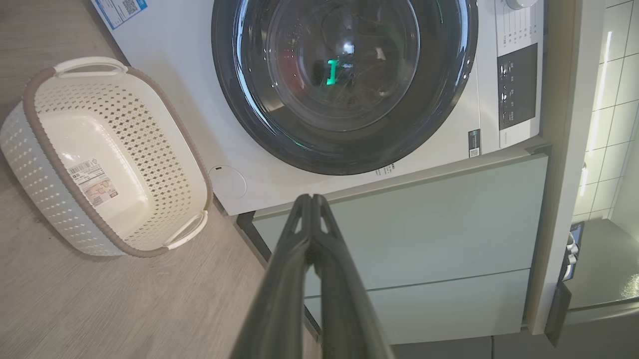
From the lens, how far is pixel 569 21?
0.403m

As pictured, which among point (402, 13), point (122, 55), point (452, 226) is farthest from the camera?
point (452, 226)

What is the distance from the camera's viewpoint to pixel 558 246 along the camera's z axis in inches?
25.90

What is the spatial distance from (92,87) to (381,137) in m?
0.536

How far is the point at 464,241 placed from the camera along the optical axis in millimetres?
692

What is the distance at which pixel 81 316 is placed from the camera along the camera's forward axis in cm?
37.2

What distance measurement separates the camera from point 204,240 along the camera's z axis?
2.199 ft

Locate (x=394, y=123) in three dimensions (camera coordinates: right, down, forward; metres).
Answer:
(0.162, -0.104, 0.516)

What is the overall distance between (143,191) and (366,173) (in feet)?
1.657

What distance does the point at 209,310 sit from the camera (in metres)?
0.623

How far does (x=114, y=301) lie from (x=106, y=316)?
0.026m

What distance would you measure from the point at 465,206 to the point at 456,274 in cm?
28.8

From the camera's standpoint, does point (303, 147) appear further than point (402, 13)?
Yes

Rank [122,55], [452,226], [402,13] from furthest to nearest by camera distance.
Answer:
[452,226] → [122,55] → [402,13]

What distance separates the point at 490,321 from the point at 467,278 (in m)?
0.298

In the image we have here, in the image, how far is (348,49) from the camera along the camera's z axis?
0.493 metres

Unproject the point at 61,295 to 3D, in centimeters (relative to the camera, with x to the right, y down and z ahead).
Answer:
(-39.7, 19.1, 35.5)

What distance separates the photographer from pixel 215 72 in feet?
1.737

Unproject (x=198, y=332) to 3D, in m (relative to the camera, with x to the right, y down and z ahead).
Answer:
(-0.285, 0.385, 0.576)

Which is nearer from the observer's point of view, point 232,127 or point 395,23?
point 395,23

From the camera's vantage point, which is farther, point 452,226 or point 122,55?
point 452,226

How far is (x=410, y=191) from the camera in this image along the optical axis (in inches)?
24.49

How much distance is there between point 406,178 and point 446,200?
125mm
